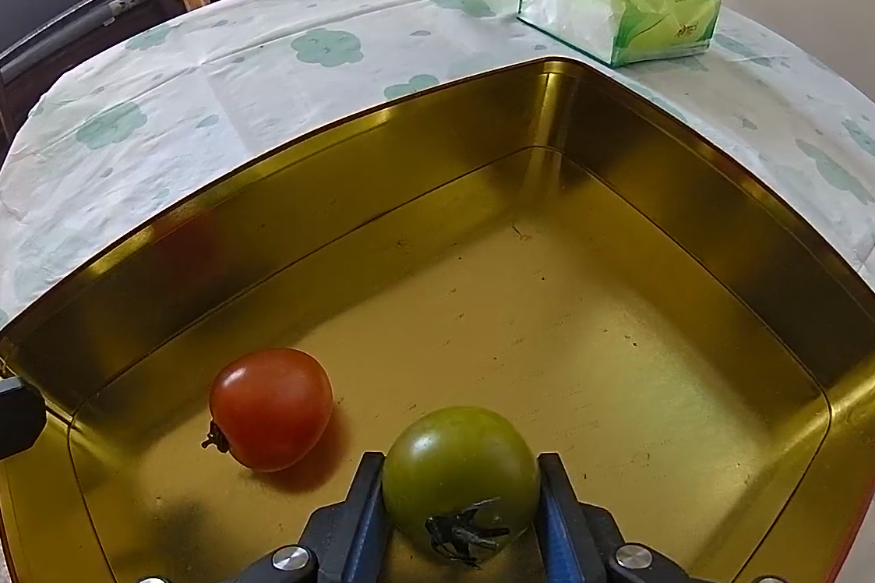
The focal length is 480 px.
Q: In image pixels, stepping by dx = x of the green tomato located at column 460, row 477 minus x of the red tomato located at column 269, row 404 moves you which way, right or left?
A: right
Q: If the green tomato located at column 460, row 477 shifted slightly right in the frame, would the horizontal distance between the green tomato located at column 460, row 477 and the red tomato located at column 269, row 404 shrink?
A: no
